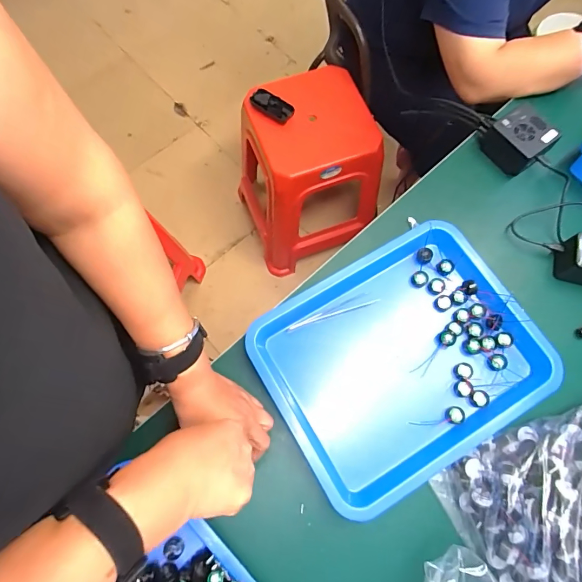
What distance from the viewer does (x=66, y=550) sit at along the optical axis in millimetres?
233

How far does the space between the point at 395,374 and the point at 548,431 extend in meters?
0.178

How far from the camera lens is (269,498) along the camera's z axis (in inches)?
19.04

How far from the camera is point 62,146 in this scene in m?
0.229

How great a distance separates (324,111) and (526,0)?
440 millimetres

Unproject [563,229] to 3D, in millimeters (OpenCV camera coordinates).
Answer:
(383, -86, 540)

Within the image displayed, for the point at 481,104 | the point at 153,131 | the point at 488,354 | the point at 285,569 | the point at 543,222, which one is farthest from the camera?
the point at 153,131

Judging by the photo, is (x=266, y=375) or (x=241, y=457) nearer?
(x=241, y=457)

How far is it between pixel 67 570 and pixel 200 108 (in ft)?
5.803

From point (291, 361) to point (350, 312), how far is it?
0.108 metres

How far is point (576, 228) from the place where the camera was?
536 mm

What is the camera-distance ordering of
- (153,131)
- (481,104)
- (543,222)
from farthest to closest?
(153,131) > (481,104) > (543,222)

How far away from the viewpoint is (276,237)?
1.208m

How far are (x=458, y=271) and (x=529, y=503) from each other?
0.278 metres

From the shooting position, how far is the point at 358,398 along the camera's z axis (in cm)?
53.4

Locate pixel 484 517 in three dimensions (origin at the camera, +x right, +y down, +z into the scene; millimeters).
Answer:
(212, 249, 422)

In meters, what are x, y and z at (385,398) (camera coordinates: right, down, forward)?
(0.129, 0.147, 0.524)

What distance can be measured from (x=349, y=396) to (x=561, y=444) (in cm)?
24.4

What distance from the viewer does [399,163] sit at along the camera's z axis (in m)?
1.406

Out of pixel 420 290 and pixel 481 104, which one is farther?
pixel 481 104

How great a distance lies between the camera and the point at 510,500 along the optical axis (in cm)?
40.1

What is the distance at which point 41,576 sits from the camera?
22.1 centimetres
